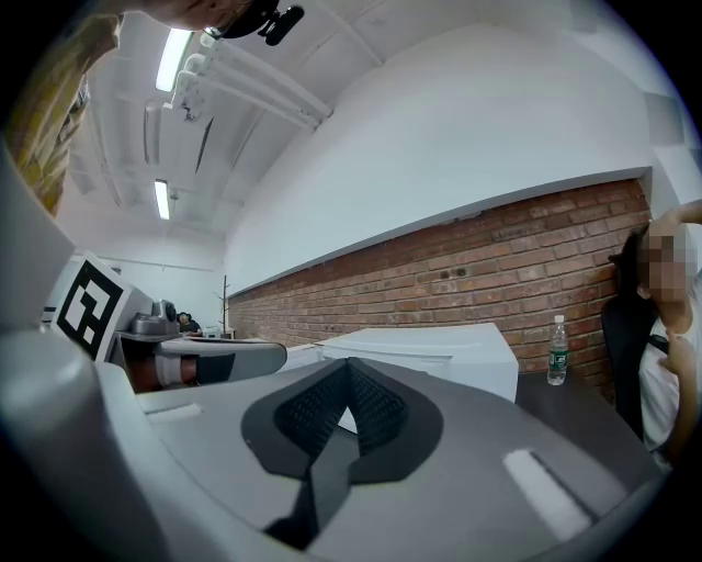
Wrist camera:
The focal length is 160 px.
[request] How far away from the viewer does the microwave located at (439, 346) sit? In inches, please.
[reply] Somewhere near 11.1 in.
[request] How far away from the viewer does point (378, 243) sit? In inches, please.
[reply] Somewhere near 34.8 in.
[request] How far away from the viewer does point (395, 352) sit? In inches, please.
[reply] Somewhere near 11.4 in.
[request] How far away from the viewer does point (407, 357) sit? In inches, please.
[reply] Somewhere near 10.7 in.
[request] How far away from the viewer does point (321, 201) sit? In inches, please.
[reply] Somewhere near 41.1 in.
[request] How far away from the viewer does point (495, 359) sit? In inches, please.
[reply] Somewhere near 6.6 in.
